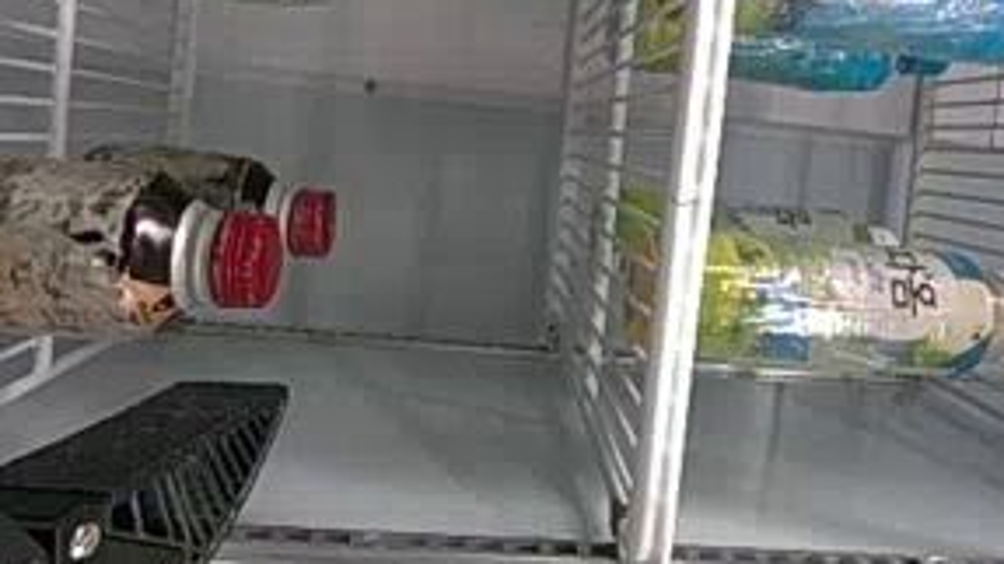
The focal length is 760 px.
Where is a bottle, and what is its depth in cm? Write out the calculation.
Pixel: (75, 246)
Opposite edges: (95, 336), (105, 164)
Span in the image = √((105 − 95)² + (336 − 164)²) = 172 px
Actual span ≈ 6.3 cm
Depth = focal length × actual span ÷ span in the image = 760 × 6.3 ÷ 172 = 27.8 cm
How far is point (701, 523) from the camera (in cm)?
33.5
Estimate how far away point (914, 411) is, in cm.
51.7
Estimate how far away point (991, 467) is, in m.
0.428
